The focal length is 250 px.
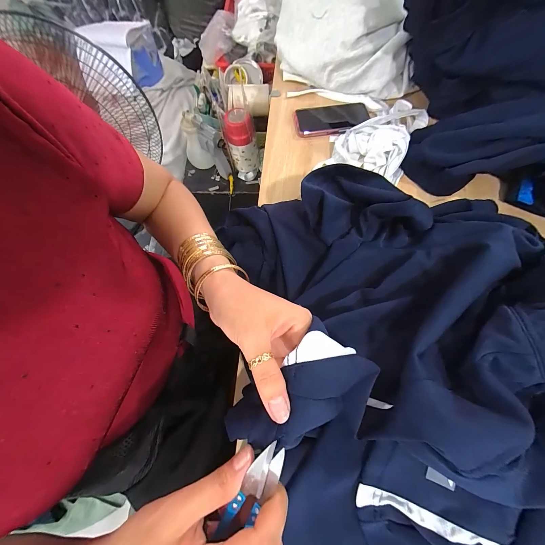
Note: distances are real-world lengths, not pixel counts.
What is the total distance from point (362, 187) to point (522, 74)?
0.374 meters

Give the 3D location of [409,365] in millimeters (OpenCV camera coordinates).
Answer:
(124, 84, 225)

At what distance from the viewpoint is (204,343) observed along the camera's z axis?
0.398m

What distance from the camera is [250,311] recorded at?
0.180 m

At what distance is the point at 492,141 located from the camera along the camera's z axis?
16.82 inches

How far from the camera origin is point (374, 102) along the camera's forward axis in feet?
1.838

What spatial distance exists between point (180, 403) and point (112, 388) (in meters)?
0.214

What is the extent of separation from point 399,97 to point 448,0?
171 mm

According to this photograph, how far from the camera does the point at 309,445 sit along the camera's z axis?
0.291 m

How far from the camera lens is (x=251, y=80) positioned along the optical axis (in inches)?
36.16

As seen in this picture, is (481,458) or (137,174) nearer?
(481,458)

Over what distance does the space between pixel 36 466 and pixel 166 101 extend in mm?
1392

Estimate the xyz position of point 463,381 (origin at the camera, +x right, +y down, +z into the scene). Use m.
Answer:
(0.180, 0.102, 0.234)

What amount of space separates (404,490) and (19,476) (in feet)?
1.033

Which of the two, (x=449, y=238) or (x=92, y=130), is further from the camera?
(x=449, y=238)

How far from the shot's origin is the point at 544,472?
207 millimetres

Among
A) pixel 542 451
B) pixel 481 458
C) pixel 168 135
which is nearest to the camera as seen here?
pixel 481 458

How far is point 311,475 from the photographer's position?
0.933ft

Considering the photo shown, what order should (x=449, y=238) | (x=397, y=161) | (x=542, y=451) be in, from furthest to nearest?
(x=397, y=161) > (x=449, y=238) > (x=542, y=451)

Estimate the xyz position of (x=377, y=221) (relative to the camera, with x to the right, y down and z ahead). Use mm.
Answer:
(149, -73, 353)

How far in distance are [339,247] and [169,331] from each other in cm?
25.0

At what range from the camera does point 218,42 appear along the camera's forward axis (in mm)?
934

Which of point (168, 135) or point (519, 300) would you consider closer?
point (519, 300)
